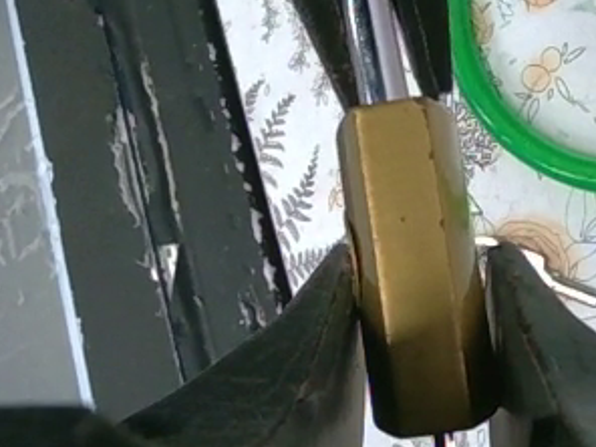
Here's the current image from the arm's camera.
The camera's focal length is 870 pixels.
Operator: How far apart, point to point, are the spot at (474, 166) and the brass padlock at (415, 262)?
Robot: About 0.261 m.
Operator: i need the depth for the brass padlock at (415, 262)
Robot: About 0.103 m.
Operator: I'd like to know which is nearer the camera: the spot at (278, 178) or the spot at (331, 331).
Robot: The spot at (331, 331).
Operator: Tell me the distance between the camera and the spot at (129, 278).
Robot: About 0.454 m.
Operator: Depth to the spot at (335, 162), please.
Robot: About 0.395 m.
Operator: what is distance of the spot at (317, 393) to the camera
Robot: About 0.086 m.
